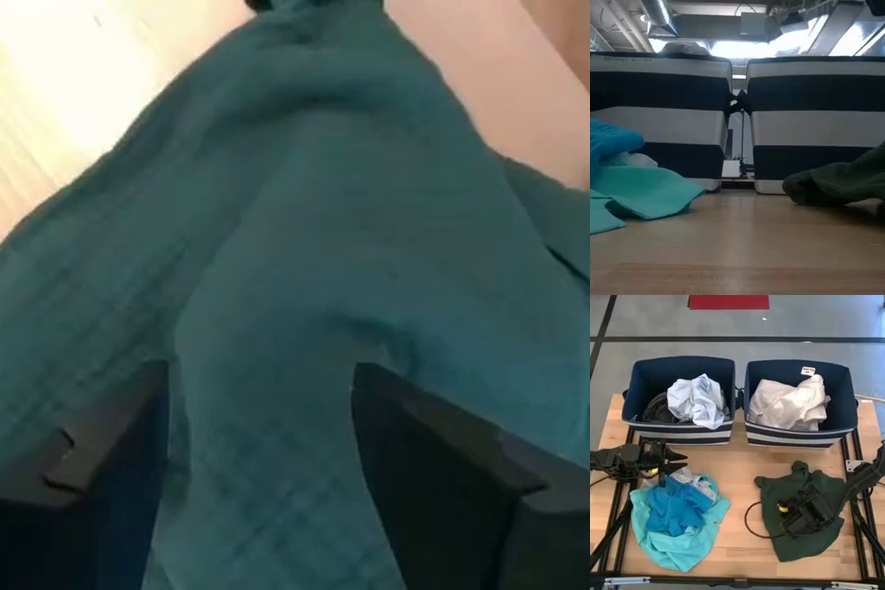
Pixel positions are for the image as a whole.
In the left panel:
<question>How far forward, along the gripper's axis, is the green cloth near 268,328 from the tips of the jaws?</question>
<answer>approximately 0.04 metres</answer>
